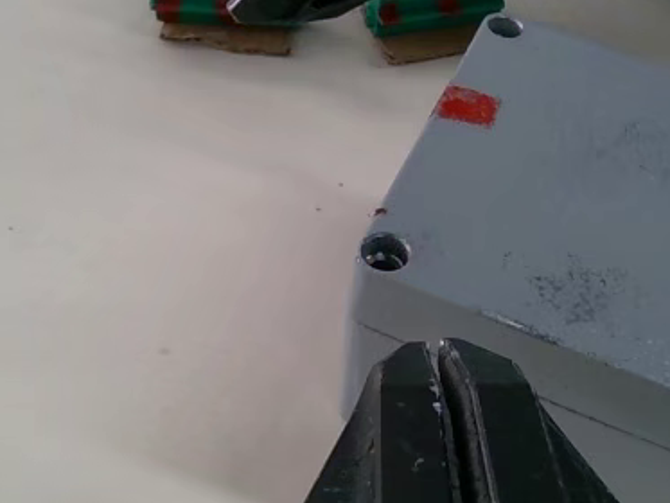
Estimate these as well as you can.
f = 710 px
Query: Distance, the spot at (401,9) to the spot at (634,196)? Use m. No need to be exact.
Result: 0.12 metres
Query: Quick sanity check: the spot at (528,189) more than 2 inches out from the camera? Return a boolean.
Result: true
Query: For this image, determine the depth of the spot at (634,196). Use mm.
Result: 123 millimetres
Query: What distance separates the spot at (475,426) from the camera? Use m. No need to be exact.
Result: 0.07 metres
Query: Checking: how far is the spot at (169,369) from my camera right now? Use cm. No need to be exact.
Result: 16 centimetres
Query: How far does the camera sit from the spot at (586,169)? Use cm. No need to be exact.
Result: 13 centimetres
